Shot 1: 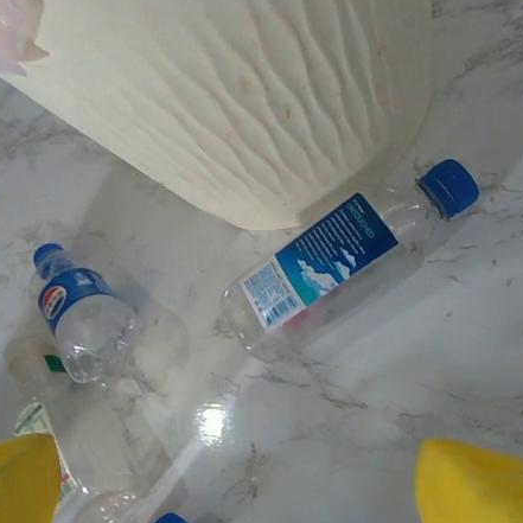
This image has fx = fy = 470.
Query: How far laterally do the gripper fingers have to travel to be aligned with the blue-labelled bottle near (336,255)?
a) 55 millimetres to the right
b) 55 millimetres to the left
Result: a) 55 millimetres to the right
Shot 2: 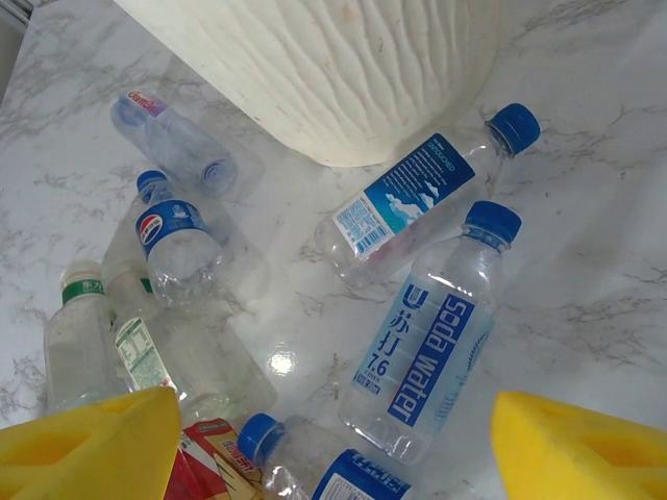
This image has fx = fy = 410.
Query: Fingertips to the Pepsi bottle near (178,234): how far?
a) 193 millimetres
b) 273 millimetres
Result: b) 273 millimetres
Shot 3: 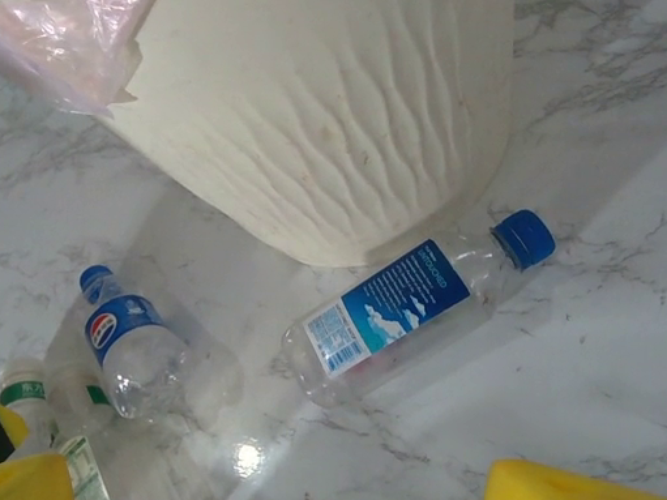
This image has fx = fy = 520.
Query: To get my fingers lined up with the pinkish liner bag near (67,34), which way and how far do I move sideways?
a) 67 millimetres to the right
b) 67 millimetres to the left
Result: b) 67 millimetres to the left
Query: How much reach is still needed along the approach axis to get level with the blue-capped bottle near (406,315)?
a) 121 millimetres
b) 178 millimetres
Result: b) 178 millimetres
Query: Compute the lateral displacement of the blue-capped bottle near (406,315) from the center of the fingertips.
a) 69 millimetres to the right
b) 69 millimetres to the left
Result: a) 69 millimetres to the right
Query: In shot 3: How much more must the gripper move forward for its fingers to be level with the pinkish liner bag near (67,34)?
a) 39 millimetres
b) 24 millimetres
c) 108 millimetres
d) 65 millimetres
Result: c) 108 millimetres
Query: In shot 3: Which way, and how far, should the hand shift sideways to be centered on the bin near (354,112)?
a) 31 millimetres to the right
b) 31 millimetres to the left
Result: a) 31 millimetres to the right
